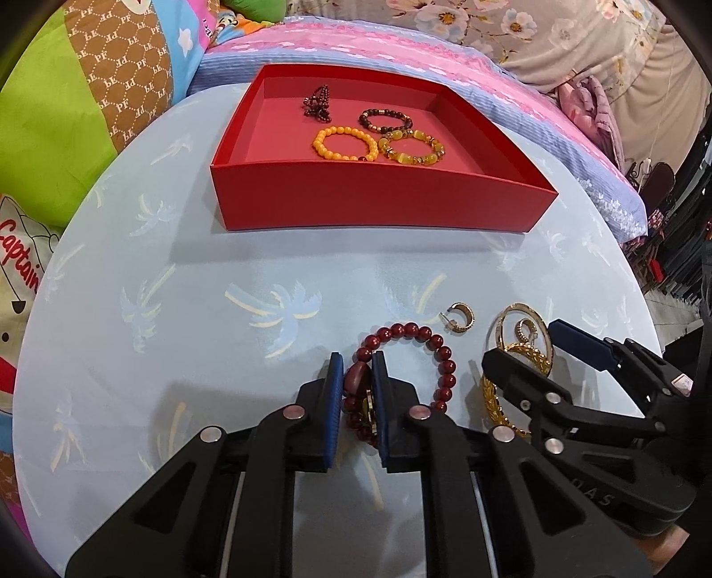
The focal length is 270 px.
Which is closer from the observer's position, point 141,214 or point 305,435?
point 305,435

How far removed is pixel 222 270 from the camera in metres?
0.14

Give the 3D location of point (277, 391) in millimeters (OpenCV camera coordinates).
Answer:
(-36, 47, 115)

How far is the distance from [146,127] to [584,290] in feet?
1.67

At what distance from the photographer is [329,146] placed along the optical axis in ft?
0.71

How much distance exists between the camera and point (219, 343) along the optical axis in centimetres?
12.1

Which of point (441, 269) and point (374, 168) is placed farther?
point (441, 269)

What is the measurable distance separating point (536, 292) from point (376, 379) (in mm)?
153

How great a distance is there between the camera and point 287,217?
152mm

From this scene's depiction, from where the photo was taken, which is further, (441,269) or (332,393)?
(441,269)

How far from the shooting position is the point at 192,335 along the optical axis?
0.392 ft

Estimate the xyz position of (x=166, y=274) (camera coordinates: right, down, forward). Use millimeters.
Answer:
(-110, -8, 132)

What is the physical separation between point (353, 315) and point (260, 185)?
8.3 centimetres

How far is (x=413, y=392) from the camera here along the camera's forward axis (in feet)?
0.29

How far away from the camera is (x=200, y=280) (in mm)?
135

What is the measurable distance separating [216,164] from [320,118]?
0.564 feet

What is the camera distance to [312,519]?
0.09 m
